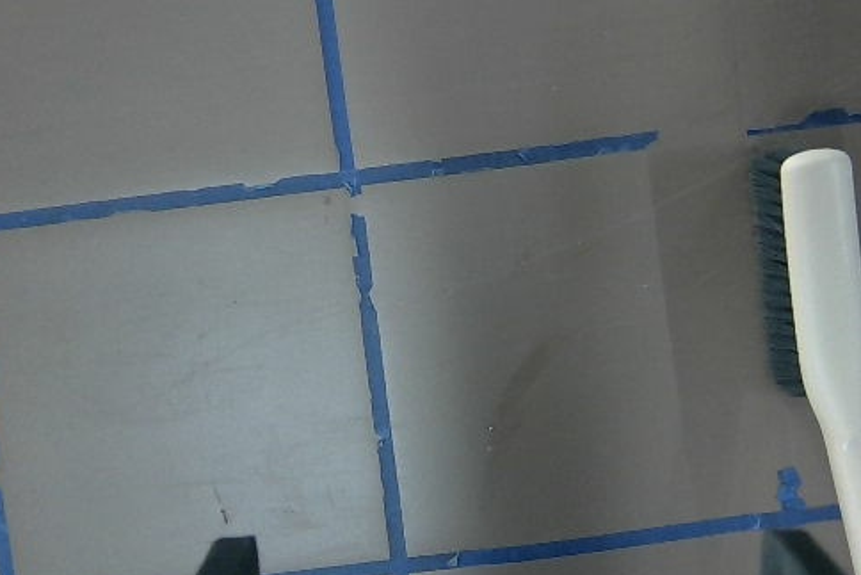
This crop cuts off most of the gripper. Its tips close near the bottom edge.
Work out how far the brush at <804, 189> is from the camera's viewpoint. Answer in millimetres. Answer in JSON. Answer: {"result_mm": 439}
lateral offset of the brush at <804, 189> from the gripper fingers? Answer in millimetres. Answer in JSON. Positive means right. Answer: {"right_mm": 179}
In the camera on the hand, the brush at <804, 189> is how much up or down from the gripper center line? Answer in millimetres. Answer in JSON. Positive means up. Answer: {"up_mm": 62}
